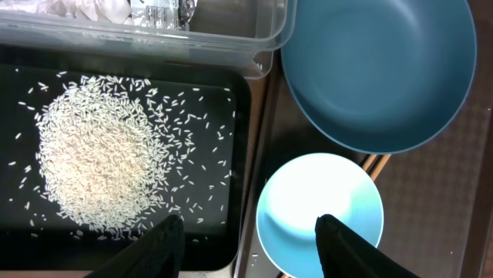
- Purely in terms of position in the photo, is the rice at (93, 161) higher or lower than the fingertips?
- In the photo, the rice at (93, 161) appears higher than the fingertips.
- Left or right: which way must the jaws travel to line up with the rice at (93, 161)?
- My answer: left.
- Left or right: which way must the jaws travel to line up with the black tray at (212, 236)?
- My answer: left.
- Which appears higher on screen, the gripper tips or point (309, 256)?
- The gripper tips are higher in the image.
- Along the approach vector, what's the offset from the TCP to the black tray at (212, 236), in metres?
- 0.127 m from the fingertips.
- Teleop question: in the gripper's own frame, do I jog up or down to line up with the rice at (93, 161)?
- It's down.
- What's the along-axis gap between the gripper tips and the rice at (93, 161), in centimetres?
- About 14.1 cm along the axis.
